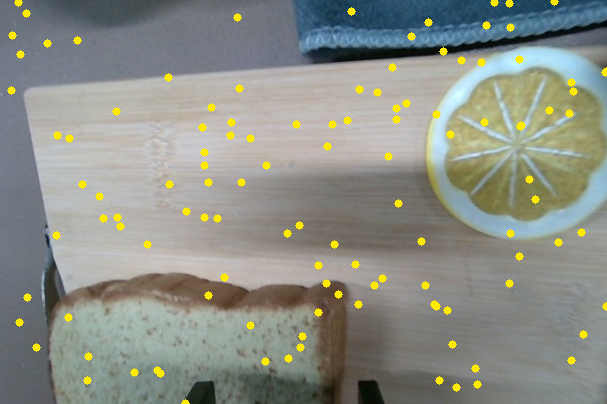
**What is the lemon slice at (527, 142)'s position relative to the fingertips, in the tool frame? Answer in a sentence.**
The fingertips will meet the lemon slice at (527, 142) after a gripper-frame move of 7.8 cm right, 9.7 cm up and 2.7 cm back.

